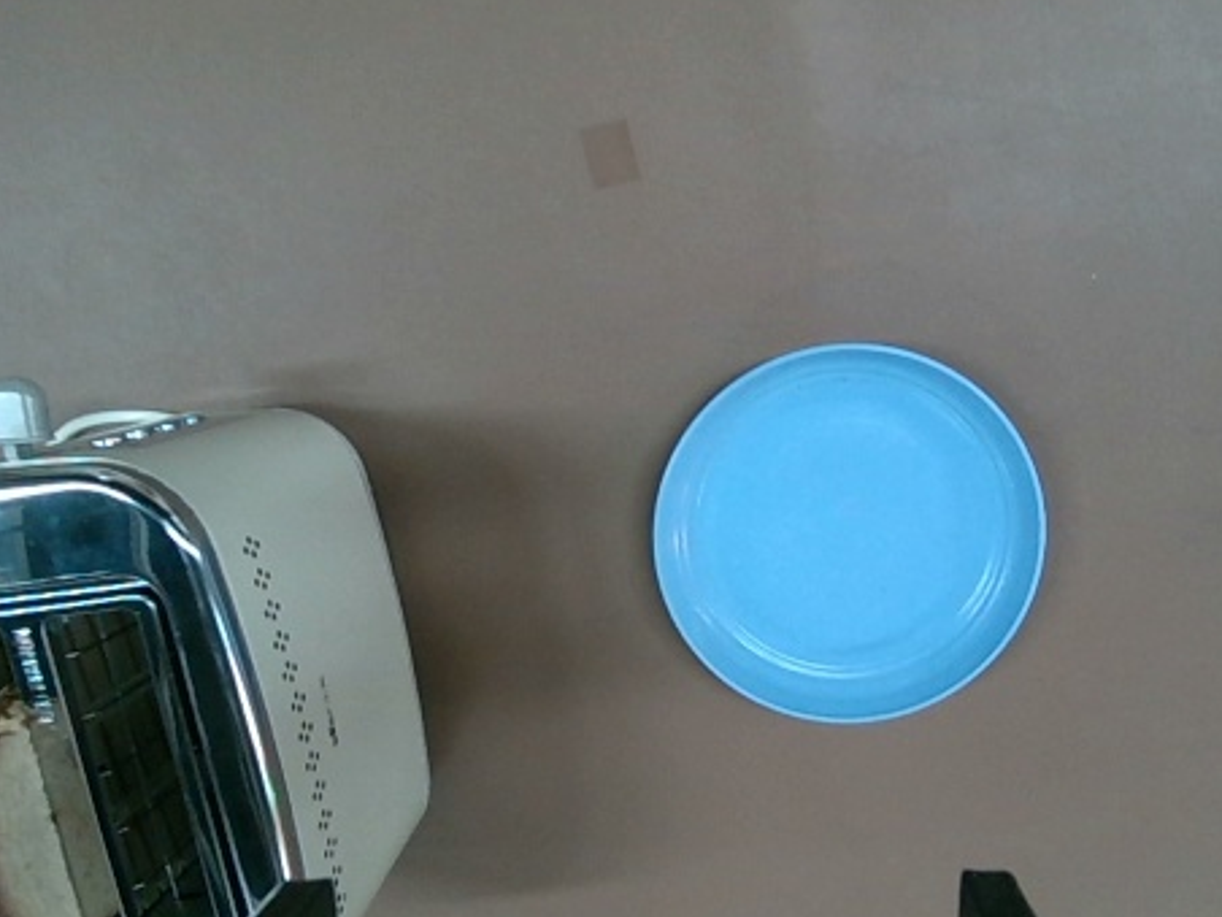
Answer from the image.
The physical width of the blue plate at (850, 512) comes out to 19.8 centimeters.
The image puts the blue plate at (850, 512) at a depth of 54.4 centimeters.
